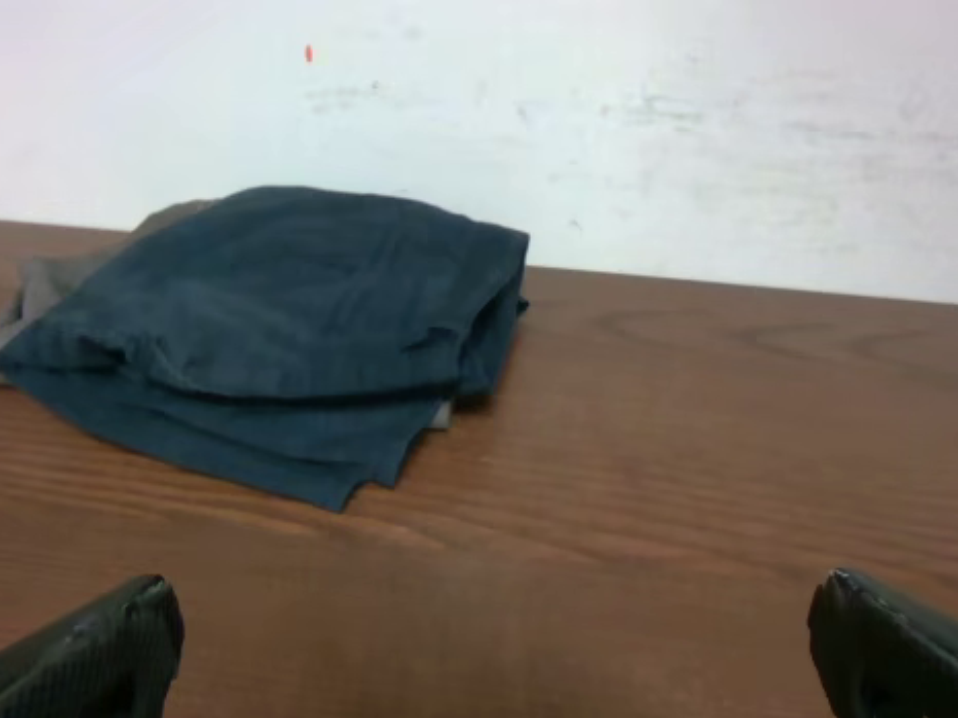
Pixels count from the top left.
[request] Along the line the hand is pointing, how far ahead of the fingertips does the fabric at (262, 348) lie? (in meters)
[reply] 0.279 m
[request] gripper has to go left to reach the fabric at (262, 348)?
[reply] Yep
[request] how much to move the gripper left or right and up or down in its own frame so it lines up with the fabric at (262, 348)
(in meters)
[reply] Left 0.135 m; down 0.085 m
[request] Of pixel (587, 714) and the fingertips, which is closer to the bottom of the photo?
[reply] Pixel (587, 714)
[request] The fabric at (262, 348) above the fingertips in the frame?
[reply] Yep
